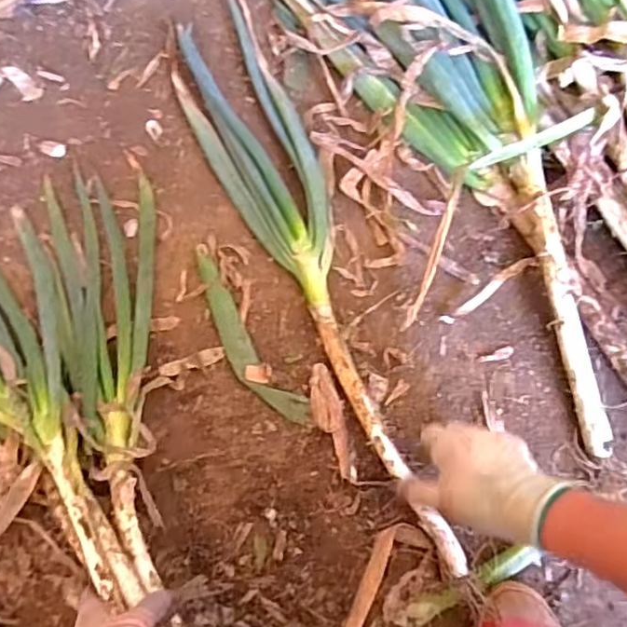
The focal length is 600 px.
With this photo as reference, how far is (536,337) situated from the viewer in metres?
0.661

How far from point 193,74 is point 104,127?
0.128 m

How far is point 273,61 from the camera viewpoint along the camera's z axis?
750mm

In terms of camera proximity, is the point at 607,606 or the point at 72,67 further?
the point at 72,67

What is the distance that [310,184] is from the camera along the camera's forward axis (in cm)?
68.5

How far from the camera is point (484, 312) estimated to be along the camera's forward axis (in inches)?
26.32

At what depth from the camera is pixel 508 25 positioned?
0.632 m

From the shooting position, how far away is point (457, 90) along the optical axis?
0.675m

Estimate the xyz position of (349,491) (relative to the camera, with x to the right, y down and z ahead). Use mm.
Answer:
(38, 186, 627)

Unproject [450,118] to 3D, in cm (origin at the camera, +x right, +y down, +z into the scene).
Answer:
(15.9, -22.6, 69.0)

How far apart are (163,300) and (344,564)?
1.130 feet

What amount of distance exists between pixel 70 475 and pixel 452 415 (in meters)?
0.388

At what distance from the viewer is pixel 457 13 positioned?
673 mm

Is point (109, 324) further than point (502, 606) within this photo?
Yes

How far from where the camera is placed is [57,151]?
725 mm

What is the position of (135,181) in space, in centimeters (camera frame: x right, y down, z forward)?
(-21.4, -15.9, 71.4)

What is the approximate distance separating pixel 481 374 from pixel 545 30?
0.384 metres

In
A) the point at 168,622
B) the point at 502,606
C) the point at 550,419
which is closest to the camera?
the point at 168,622

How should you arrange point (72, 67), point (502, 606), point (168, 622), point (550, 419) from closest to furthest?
point (168, 622), point (502, 606), point (550, 419), point (72, 67)

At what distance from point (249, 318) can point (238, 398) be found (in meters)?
0.090

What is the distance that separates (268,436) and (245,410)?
3.8 cm

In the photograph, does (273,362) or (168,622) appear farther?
(273,362)

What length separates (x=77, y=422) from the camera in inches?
23.46
